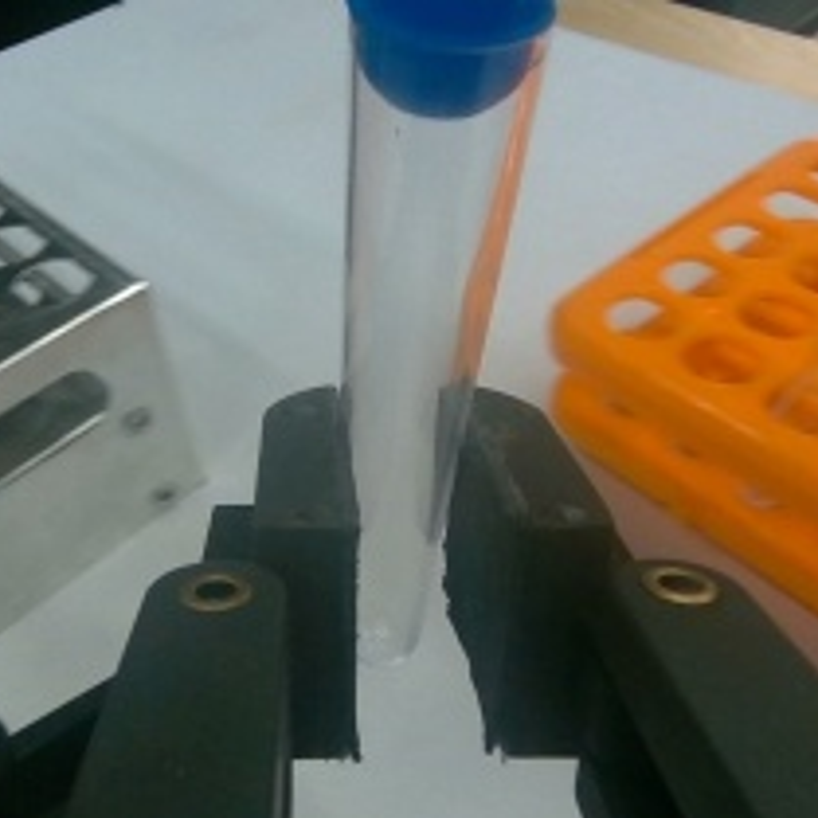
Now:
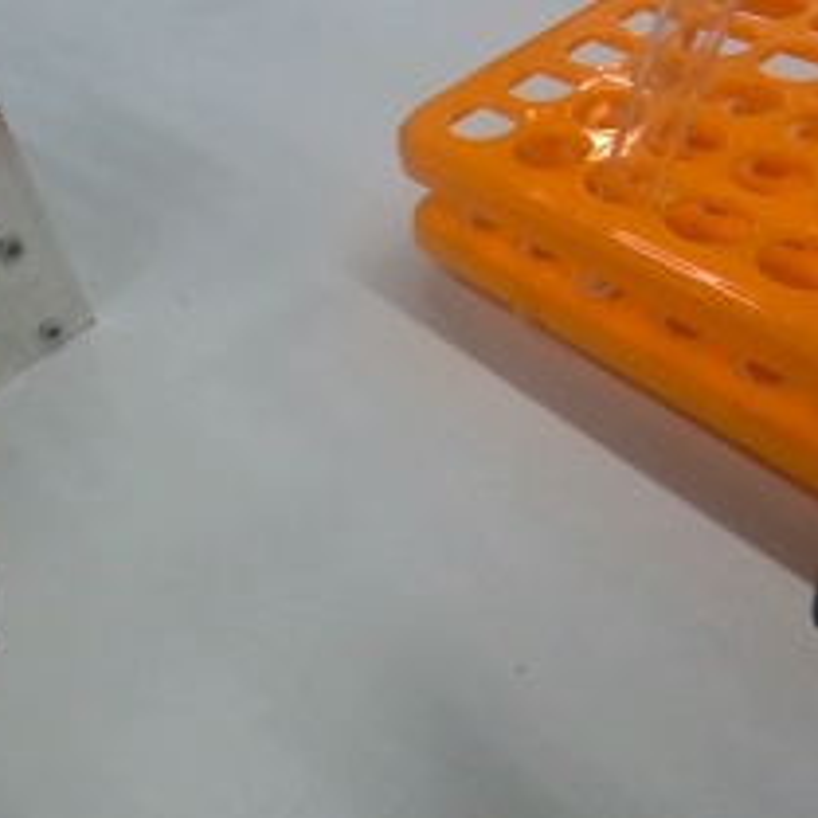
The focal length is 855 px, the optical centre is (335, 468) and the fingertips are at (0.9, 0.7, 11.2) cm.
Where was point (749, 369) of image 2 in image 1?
out of view
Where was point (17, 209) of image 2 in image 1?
[150, 381]
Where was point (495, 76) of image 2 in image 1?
[648, 263]
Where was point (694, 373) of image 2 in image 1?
out of view
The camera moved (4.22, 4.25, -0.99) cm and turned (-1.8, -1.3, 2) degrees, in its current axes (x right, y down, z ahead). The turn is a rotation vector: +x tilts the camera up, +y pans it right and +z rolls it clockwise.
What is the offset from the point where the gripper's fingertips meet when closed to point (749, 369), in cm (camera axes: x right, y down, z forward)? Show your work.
Same point in image 1: out of view, so can't triangulate
Depth: about 18.3 cm
Right of the camera = (x - centre x) * depth / focal length = (749 - 335) * 18.3 / 855 = 8.9 cm
Down from the camera = (y - centre y) * depth / focal length = (369 - 468) * 18.3 / 855 = -2.1 cm
From the fingertips = (right, down, depth) - fingertips = (8.9, -2.1, 18.3) - (0.9, 0.7, 11.2) = (8.0, -2.8, 7.1) cm
Is that point where the fingertips would close? no
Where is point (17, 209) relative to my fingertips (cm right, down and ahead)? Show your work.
Same point in image 1: (150, 381)
Lens distortion: small
Corrected for the turn = (150, 381) rotated by (1.8, 1.3, -2) degrees = (166, 360)
Parallax in y = 360 - 209 = 151 px
Pixels from centre = 360 - 468 = -108 px
Depth = (focal length * move down - pixels from centre * move ahead) / parallax = (855 * 4.25 - (-108) * (-0.99)) / 151 = (3633.75 - 106.92) / 151 = 3526.83 / 151 = 23.4 cm
Right of the camera = (x - centre x) * depth / focal length = (17 - 335) * 23.4 / 855 = -8.7 cm
Down from the camera = (y - centre y) * depth / focal length = (209 - 468) * 23.4 / 855 = -7.1 cm
From the fingertips = (right, down, depth) - fingertips = (-8.7, -7.1, 23.4) - (0.9, 0.7, 11.2) = (-9.6, -7.8, 12.2) cm
Is that point where the fingertips would close? no
